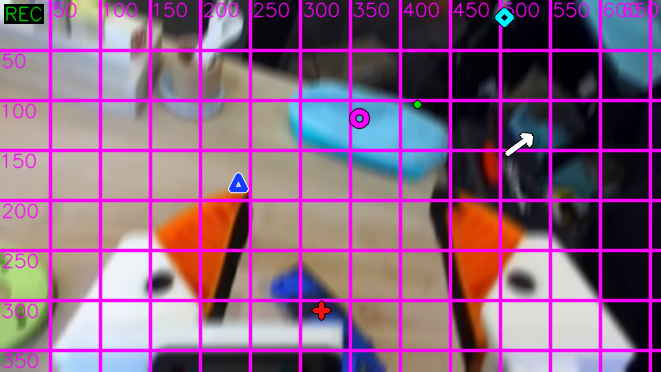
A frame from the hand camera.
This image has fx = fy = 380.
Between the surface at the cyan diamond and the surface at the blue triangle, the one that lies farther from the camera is the surface at the cyan diamond.
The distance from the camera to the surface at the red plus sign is 0.38 m.
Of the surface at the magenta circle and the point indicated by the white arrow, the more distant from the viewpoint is the point indicated by the white arrow.
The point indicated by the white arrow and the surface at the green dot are 0.64 m apart.
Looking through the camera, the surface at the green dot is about 2.27 m away.
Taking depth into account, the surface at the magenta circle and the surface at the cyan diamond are 2.23 m apart.
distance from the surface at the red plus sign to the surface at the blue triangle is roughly 0.18 m
